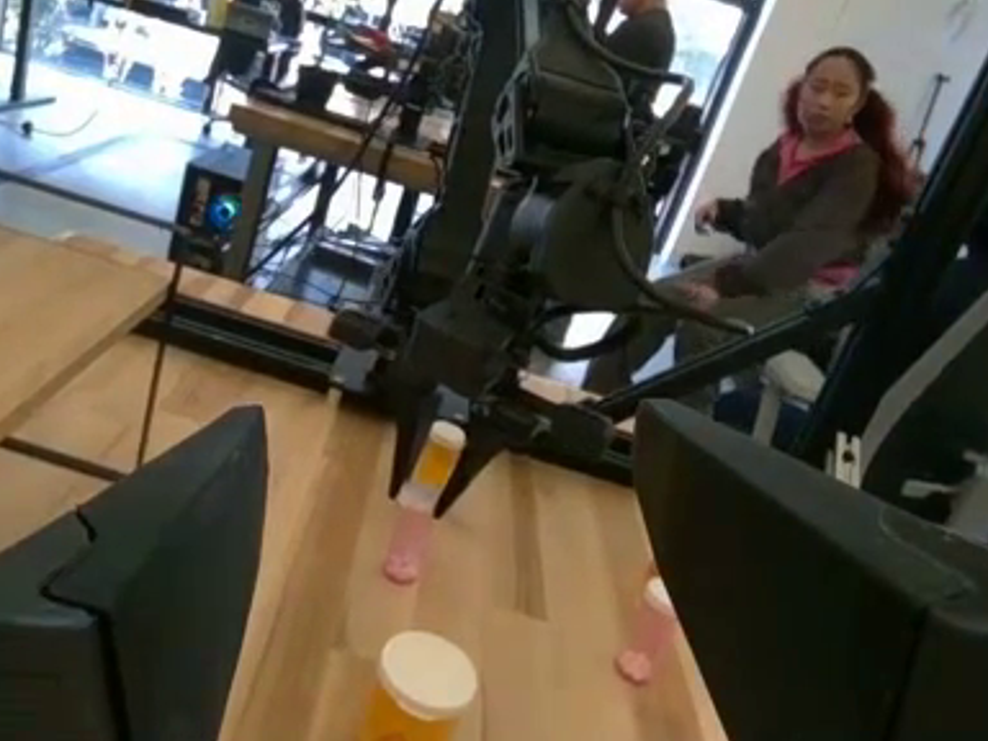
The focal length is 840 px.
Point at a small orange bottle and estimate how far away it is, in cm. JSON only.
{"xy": [425, 690], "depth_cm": 36.9}
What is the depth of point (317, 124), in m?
2.05
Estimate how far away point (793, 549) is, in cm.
7.2
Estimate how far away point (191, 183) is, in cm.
280.7
